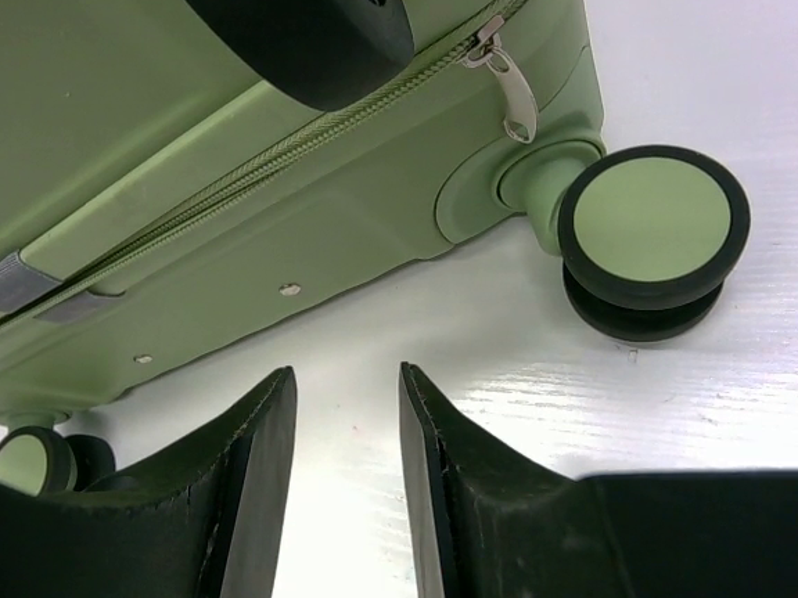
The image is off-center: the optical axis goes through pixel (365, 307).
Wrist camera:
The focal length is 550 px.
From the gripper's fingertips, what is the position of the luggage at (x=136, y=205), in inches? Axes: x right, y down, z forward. (-2.5, -1.9, 0.5)
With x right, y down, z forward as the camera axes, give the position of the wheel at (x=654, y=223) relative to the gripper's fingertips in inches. (3.7, -1.8, 0.7)
